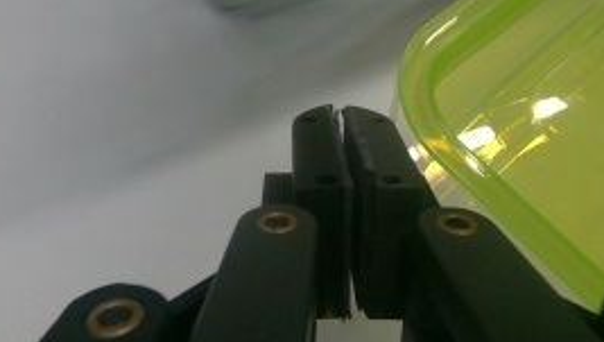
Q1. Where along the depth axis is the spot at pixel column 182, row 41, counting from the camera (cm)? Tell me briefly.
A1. The spot at pixel column 182, row 41 lies at roughly 15.6 centimetres from the camera.

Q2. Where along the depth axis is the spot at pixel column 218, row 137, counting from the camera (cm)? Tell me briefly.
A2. The spot at pixel column 218, row 137 lies at roughly 14.4 centimetres from the camera.

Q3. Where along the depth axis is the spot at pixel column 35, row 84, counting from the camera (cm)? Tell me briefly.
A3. The spot at pixel column 35, row 84 lies at roughly 14.5 centimetres from the camera.

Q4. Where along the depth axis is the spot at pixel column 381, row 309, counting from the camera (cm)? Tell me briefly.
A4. The spot at pixel column 381, row 309 lies at roughly 8.5 centimetres from the camera.

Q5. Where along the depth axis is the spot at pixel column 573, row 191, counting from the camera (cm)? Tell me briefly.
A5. The spot at pixel column 573, row 191 lies at roughly 14.4 centimetres from the camera.

